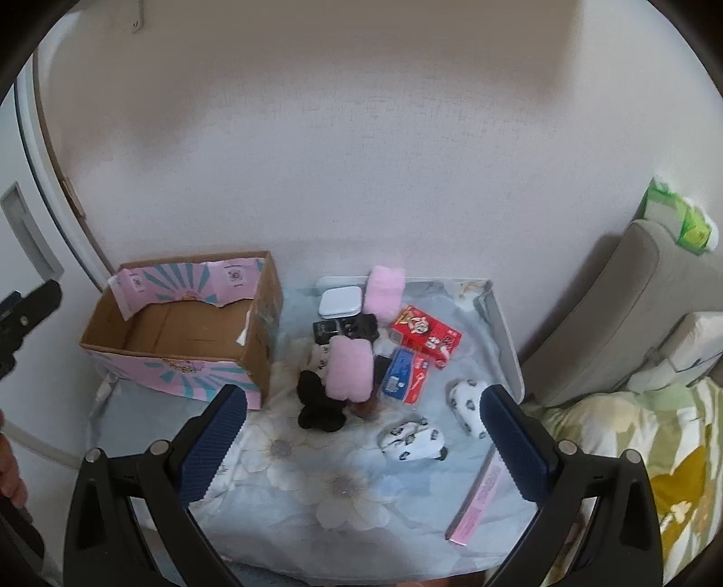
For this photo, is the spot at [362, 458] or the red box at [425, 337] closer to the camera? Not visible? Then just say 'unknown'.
The spot at [362, 458]
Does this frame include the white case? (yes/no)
Yes
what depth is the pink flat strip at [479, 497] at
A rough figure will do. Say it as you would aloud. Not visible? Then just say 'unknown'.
Two hundred thirty-eight millimetres
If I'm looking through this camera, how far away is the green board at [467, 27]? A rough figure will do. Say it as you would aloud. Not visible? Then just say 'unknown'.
unknown
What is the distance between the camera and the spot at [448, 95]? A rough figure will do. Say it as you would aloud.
Two hundred five millimetres
